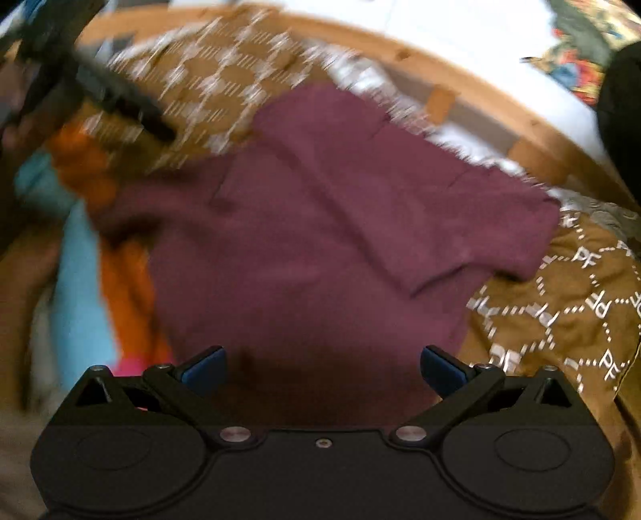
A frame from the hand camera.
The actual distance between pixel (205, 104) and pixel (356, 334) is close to 397 millimeters.
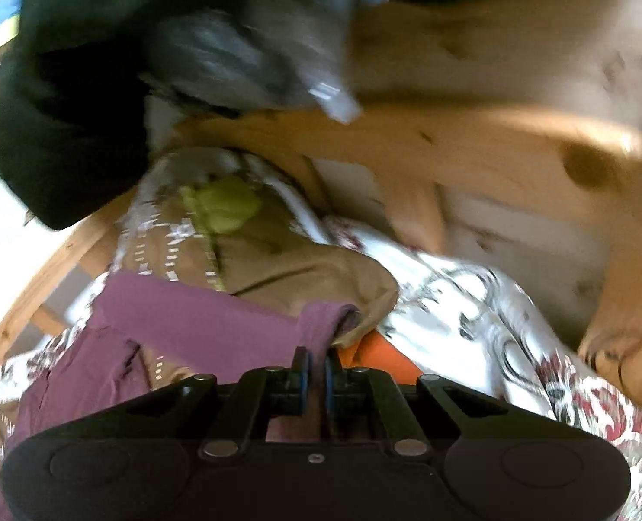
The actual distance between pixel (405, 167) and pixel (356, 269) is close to 93 millimeters.
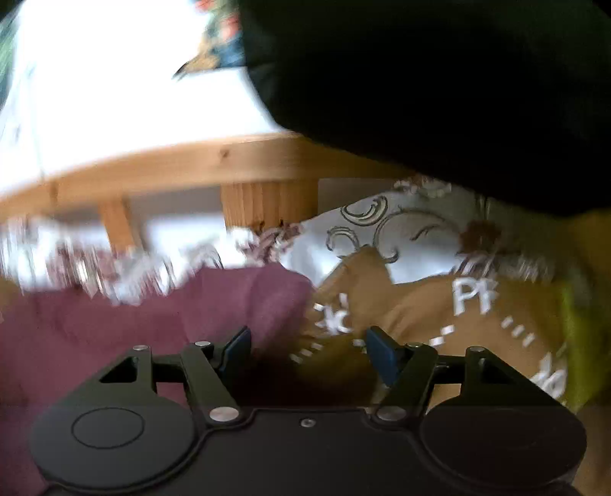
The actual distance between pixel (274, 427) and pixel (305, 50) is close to 108 millimeters.
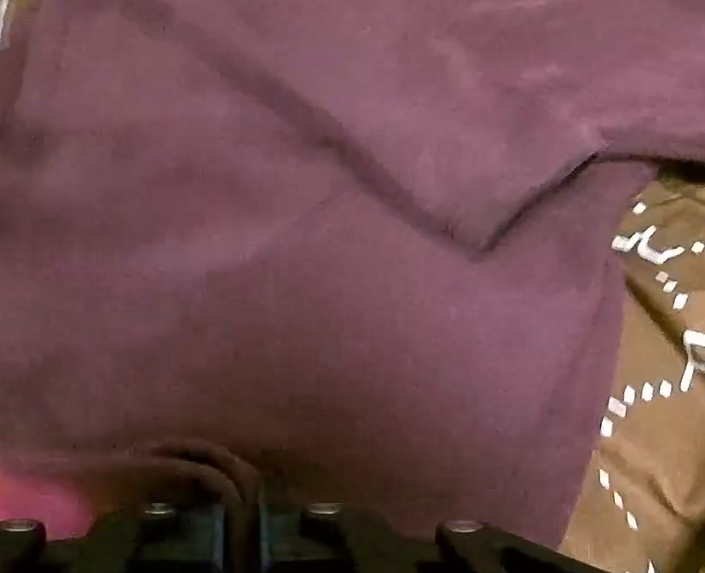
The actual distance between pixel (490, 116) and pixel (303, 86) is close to 95 millimeters.
